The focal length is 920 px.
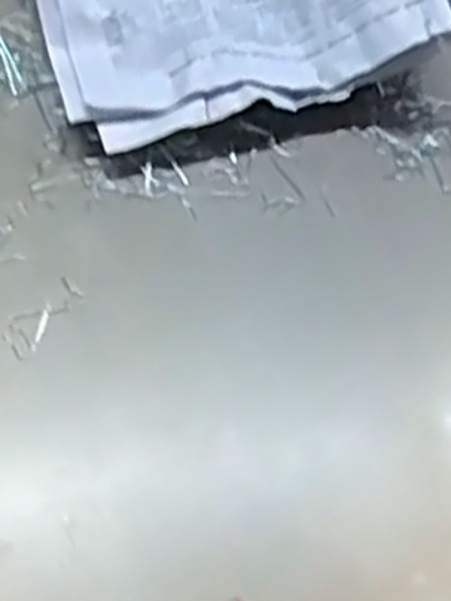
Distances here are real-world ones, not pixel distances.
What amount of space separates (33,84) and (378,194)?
185 millimetres

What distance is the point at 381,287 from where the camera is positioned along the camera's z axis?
0.431 m

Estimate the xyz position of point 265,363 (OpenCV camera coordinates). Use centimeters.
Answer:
(1.8, 2.8, 40.3)

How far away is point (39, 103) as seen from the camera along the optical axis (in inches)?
18.95

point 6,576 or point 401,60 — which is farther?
point 401,60

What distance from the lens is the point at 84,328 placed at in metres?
0.410

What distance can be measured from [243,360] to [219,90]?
138mm

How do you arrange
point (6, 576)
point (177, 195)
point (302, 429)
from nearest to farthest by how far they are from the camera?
point (6, 576) → point (302, 429) → point (177, 195)

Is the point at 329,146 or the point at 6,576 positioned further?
the point at 329,146

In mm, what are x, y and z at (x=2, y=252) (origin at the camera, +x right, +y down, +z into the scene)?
(-102, -21, 432)

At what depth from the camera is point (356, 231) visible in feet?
1.469

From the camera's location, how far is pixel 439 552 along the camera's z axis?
35.8cm

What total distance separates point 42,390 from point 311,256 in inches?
5.51

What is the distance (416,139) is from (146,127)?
138 millimetres

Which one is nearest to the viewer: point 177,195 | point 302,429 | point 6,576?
point 6,576

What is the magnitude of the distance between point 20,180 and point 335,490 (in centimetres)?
21.4

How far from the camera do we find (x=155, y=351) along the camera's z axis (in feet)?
1.321

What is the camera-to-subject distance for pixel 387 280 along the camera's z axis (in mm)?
433

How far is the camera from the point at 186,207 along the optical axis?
0.450 metres

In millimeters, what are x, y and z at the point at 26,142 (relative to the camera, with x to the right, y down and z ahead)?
(-97, -76, 468)

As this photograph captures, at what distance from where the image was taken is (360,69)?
46.2 cm

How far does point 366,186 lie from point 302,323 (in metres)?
0.088
